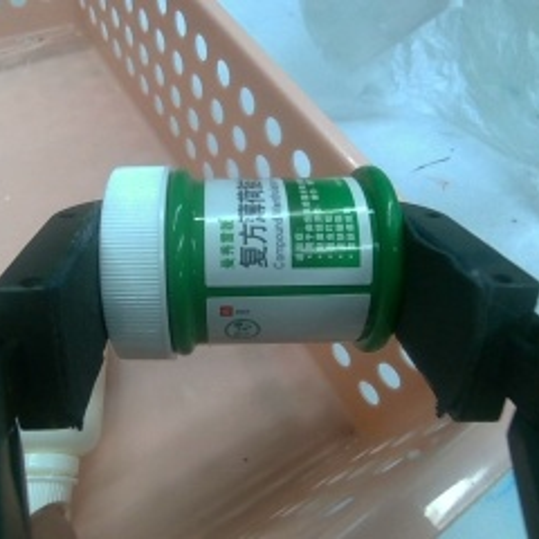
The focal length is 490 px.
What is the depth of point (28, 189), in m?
0.215
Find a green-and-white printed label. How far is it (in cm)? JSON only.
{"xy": [288, 230], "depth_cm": 8.6}
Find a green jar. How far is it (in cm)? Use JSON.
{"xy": [248, 261], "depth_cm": 8.4}
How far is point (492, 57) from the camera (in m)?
0.292
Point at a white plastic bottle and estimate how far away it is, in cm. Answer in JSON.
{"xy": [57, 448], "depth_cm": 13.7}
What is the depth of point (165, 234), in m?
0.083
